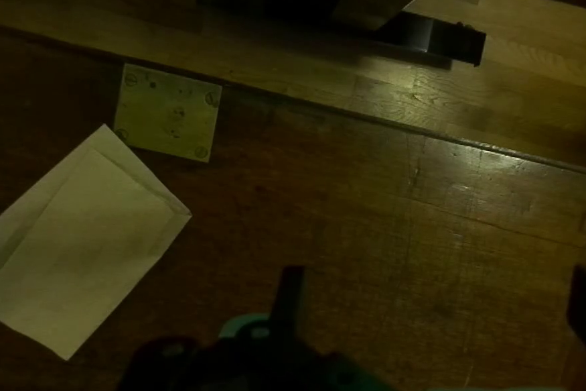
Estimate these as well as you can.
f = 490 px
Compare the lowered writing leaf with the metal plate: which one is closer to the camera? Tell me briefly. The metal plate sits closer.
Ignore everything else; how wide is the metal plate? Round it. Tell me briefly. The metal plate: about 8 centimetres.
Distance from the lowered writing leaf at pixel [481, 277] to the folded paper at pixel [85, 244]? Round it. Tell me briefly. My estimate is 37 centimetres.
From this vantage point, how far off is the folded paper? Round it. Tell me briefly. 42 centimetres or so.
